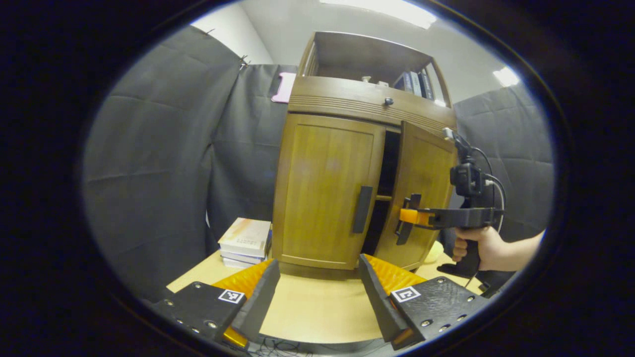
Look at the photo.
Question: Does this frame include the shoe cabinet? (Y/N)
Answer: Y

